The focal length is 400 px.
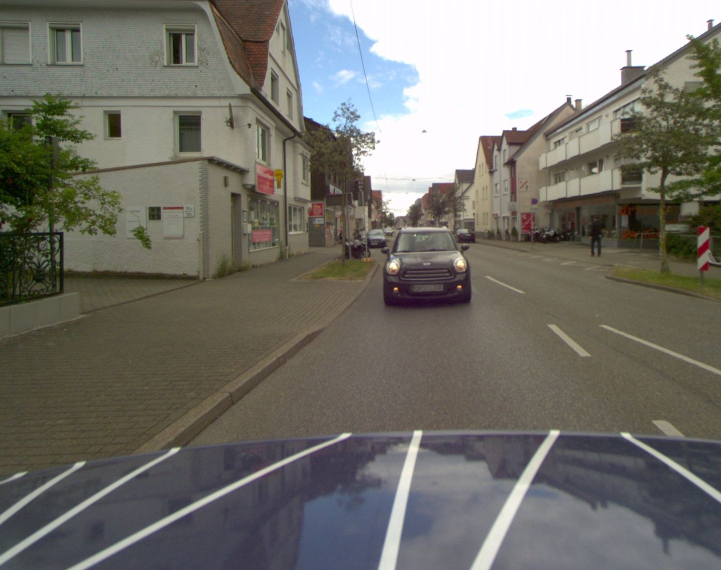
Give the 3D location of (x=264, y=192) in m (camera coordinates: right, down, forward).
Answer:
(-3.50, -3.55, 15.69)

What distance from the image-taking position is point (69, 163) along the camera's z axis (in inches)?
288

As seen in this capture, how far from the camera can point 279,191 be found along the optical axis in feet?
61.2

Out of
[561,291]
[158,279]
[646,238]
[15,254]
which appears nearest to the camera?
[15,254]

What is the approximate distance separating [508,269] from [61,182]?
499 inches

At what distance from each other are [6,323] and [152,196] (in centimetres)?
662

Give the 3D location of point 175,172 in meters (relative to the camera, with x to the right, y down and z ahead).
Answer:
(-5.05, -3.20, 11.88)

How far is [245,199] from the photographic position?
14669mm

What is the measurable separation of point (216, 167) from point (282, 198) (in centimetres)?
689

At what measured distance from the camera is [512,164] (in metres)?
34.4

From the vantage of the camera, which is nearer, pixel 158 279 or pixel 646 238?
pixel 158 279

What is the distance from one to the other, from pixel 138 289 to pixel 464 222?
56.2 m

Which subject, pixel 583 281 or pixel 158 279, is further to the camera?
pixel 158 279

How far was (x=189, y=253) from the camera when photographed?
1262cm

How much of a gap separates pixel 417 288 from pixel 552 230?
24.7 meters

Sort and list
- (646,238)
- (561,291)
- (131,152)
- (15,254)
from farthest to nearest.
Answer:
(646,238), (131,152), (561,291), (15,254)

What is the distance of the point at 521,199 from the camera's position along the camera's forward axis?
33.0m

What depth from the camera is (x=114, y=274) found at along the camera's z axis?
12789 mm

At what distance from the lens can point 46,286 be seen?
7.59m

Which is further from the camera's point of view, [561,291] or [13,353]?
[561,291]

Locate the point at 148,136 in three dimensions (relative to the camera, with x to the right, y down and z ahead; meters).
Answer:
(-6.99, -5.05, 14.26)

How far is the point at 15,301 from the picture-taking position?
21.9 ft

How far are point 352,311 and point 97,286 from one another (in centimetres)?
782
